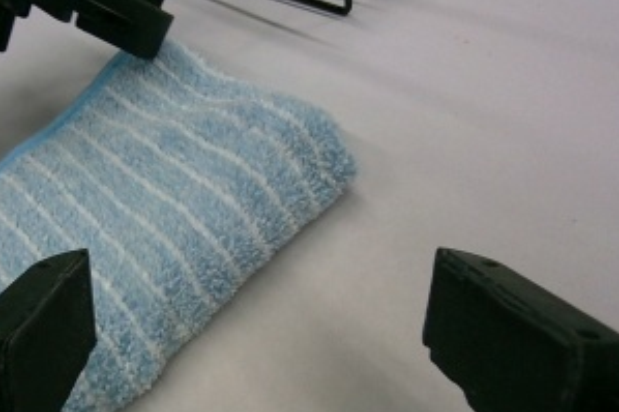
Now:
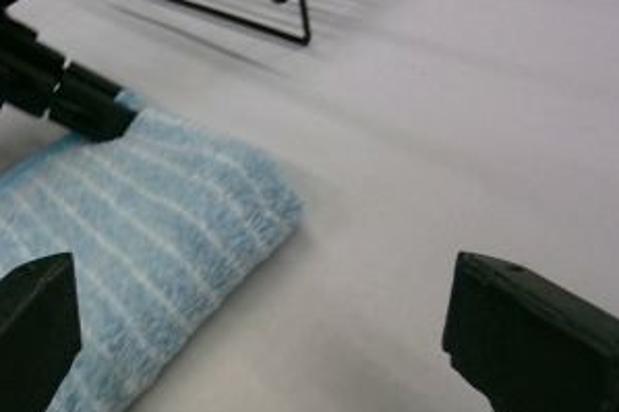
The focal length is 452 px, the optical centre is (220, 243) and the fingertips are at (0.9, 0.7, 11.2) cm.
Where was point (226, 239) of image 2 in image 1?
[284, 195]
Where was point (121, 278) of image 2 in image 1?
[177, 224]
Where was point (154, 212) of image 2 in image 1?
[208, 161]
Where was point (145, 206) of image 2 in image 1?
[196, 152]
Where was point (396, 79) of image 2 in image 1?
[438, 48]
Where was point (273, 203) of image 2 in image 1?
[332, 165]
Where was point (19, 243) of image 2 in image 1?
[65, 191]
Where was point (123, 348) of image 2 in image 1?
[178, 293]
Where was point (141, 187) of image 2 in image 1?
[192, 132]
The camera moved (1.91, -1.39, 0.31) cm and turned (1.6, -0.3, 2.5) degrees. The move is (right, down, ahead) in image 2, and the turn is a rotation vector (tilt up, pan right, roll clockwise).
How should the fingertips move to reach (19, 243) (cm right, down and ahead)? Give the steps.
In image 1: (65, 191)
Lens distortion: small
Corrected for the turn = (65, 191) rotated by (-1.6, 0.3, -2.5) degrees = (66, 211)
Shift in x = 66 - 19 = 47 px
Pixels from centre = 66 - 220 = -154 px
Depth = (focal length * move right - pixels from centre * move ahead) / shift = (452 * 1.91 - (-154) * 0.31) / 47 = (863.32 - (-47.74)) / 47 = 911.06 / 47 = 19.4 cm
Right of the camera = (x - centre x) * depth / focal length = (19 - 220) * 19.4 / 452 = -8.6 cm
Down from the camera = (y - centre y) * depth / focal length = (243 - 243) * 19.4 / 452 = 0.0 cm
Offset = (right, down, depth) - fingertips = (-8.6, 0.0, 19.4) - (0.9, 0.7, 11.2) = (-9.5, -0.7, 8.2) cm
Between the fingers? no
